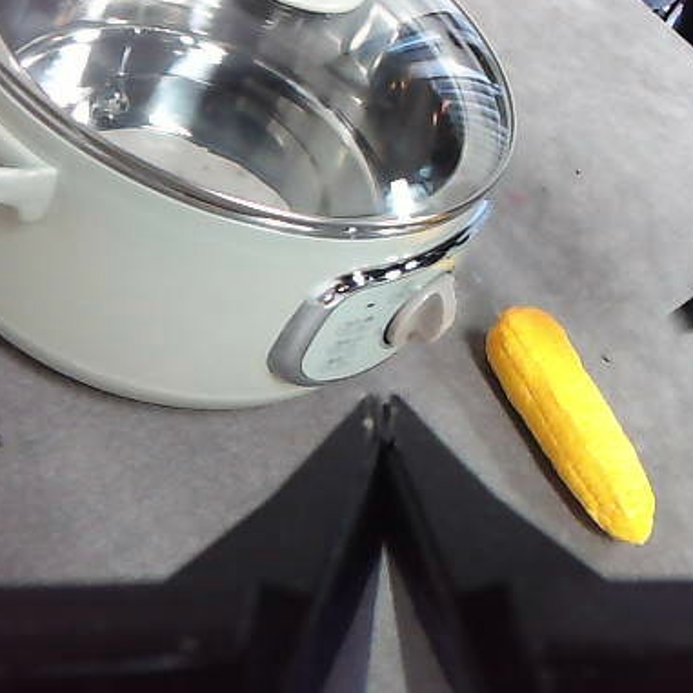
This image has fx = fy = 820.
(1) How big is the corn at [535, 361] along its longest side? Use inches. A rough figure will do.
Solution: I'd put the corn at [535, 361] at 5 in.
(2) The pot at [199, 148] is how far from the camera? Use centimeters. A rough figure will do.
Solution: Roughly 45 cm from the viewpoint.
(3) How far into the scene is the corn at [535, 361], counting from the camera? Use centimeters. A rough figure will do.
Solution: Maybe 45 cm.
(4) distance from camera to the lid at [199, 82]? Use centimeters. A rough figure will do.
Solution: It's roughly 43 cm from the lens.
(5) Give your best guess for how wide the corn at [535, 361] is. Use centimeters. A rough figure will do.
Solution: 4 cm, roughly.
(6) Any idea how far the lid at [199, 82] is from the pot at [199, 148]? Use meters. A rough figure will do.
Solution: 0.04 m or so.
